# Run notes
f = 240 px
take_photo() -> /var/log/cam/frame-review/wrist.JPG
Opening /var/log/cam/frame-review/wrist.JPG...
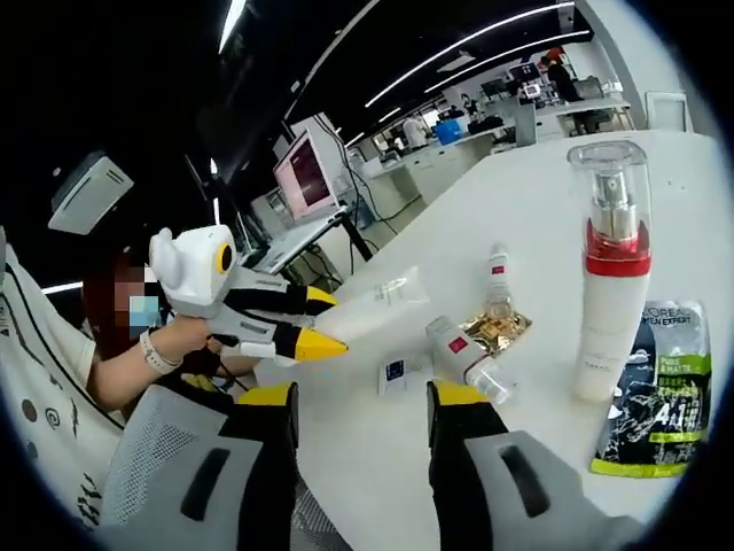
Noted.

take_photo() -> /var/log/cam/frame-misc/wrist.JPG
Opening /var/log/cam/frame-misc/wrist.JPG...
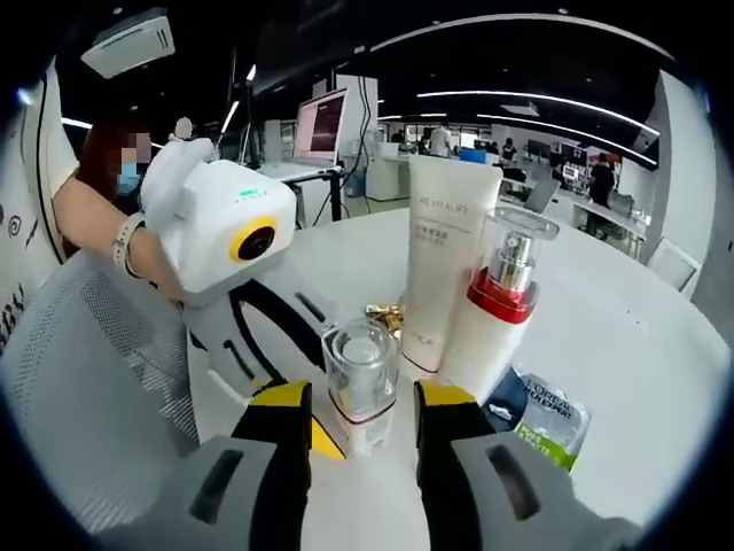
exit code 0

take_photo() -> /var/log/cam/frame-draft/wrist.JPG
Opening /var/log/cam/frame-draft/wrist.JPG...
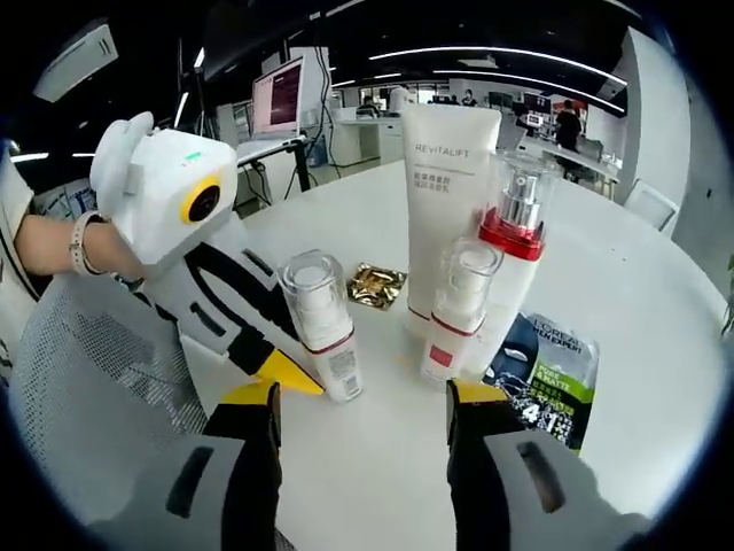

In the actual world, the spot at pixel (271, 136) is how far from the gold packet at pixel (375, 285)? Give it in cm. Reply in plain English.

Just about 62.9 centimeters.

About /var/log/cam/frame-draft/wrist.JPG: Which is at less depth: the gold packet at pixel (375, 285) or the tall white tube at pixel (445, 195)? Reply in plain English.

Closer: the tall white tube

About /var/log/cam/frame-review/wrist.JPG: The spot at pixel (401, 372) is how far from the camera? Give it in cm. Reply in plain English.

About 24.7 centimeters.

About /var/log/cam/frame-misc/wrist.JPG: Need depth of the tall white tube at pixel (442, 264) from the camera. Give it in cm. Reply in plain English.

Somewhere near 14.1 centimeters.

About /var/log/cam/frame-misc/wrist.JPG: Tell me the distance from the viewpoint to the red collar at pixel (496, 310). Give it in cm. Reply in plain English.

10.8 centimeters, roughly.

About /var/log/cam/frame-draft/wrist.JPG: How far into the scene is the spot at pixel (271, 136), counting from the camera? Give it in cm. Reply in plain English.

That's 61.4 centimeters.

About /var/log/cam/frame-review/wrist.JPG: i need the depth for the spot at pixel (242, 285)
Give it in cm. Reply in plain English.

23.0 centimeters, roughly.

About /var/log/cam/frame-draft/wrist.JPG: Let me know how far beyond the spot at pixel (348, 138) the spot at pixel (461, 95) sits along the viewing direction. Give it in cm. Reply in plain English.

The spot at pixel (461, 95) is 65.7 centimeters farther back.

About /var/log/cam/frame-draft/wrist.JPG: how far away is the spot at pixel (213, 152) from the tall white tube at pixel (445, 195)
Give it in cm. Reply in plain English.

I'd say 12.6 centimeters.

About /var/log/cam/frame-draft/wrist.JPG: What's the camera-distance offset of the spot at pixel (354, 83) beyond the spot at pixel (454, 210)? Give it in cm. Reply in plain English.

Looks like 384.4 centimeters.

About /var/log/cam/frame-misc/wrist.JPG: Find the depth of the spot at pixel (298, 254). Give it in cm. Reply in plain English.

44.8 centimeters or so.

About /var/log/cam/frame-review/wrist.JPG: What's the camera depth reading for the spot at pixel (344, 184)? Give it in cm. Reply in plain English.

About 415.1 centimeters from the camera.

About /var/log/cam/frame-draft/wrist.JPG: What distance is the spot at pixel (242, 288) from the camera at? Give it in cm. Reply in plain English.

15.6 centimeters or so.

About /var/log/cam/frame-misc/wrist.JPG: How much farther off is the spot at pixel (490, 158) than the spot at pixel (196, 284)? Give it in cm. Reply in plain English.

Roughly 226.6 centimeters.

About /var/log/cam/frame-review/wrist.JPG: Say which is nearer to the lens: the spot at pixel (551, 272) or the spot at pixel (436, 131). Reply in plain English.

The spot at pixel (551, 272) is the nearer one.

